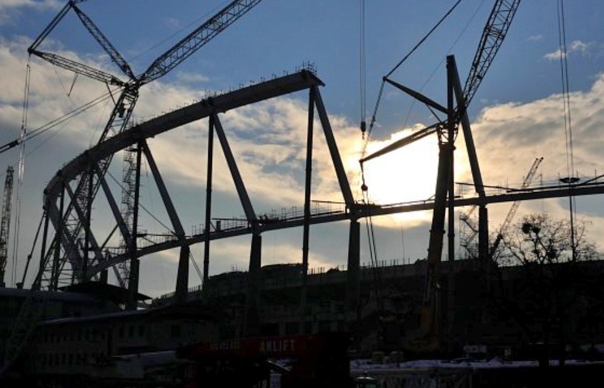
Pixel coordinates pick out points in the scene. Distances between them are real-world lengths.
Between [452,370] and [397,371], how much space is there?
2575 mm

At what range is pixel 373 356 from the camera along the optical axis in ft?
207

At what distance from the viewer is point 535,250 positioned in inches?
2177

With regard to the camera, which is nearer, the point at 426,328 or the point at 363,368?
the point at 363,368

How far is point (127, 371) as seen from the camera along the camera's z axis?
2281 inches

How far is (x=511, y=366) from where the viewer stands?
4519 centimetres

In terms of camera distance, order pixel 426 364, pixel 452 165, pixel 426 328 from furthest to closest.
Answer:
1. pixel 452 165
2. pixel 426 328
3. pixel 426 364

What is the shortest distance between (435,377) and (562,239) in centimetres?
2517

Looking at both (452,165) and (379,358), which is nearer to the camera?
(379,358)

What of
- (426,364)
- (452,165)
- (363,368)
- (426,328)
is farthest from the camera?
(452,165)

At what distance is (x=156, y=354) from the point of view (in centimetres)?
5832

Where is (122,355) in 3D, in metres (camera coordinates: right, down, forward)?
(-14.08, 12.71, 65.12)

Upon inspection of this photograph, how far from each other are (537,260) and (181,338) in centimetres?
3360

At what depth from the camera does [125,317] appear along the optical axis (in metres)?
77.5

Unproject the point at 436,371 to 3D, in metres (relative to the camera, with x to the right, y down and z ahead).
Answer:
(5.83, 7.67, 35.17)

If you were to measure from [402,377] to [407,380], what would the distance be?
585 mm

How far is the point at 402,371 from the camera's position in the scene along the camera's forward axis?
3545cm

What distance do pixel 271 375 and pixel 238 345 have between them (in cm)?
175

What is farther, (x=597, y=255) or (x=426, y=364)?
(x=597, y=255)

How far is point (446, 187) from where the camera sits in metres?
72.0

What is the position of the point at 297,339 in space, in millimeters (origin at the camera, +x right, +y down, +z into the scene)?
(-122, 4707, 26499)

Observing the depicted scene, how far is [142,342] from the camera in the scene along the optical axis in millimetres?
74863

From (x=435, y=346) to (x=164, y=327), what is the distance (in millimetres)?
25199
